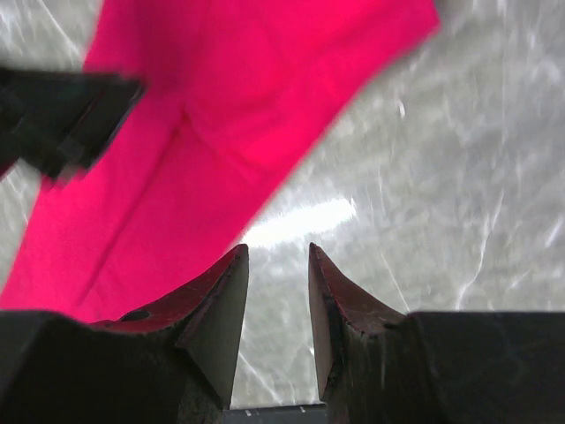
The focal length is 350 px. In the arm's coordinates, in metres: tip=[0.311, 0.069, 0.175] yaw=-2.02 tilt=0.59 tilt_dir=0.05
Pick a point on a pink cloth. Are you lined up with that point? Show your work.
Pink cloth: pixel (248, 77)
Where the gripper would land: (344, 166)
Gap right in the image: about -0.082 m
Gap up in the image: about 0.071 m
Image right, in the arm's axes = (cos(yaw), sin(yaw)) = (cos(-2.02), sin(-2.02)) = (-0.434, -0.901)
Image up, in the arm's axes = (-sin(yaw), cos(yaw)) = (0.901, -0.434)
Move = gap right * image right + gap up * image up = -0.082 * (-0.434, -0.901) + 0.071 * (0.901, -0.434) = (0.100, 0.043) m
Target = tip + move = (0.311, 0.069) + (0.100, 0.043) = (0.411, 0.112) m
Length of the move = sqrt(0.100^2 + 0.043^2) = 0.109 m
Lined up (within 0.02 m)? 0.109 >= 0.02, so no
